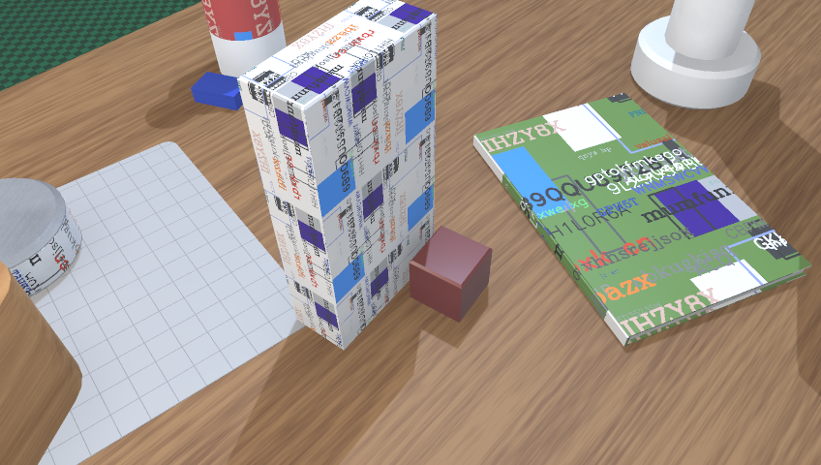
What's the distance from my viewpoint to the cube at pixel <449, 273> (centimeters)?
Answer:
36 cm
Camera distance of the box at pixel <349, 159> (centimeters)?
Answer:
29 cm
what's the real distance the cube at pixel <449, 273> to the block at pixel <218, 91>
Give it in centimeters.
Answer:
27 cm
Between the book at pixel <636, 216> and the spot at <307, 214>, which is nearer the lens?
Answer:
the spot at <307, 214>
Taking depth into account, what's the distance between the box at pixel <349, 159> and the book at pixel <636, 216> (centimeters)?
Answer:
22 cm
